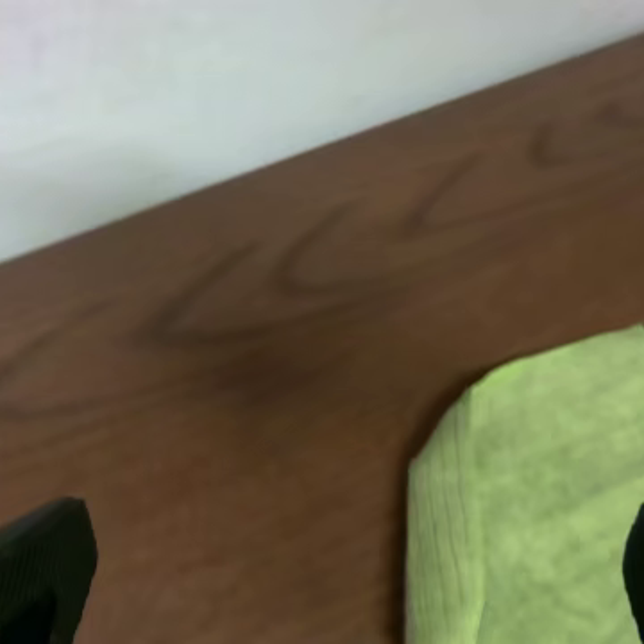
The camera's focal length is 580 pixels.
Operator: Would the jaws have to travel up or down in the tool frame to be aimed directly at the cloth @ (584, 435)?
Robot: down
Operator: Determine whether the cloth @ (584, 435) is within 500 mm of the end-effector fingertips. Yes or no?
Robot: yes
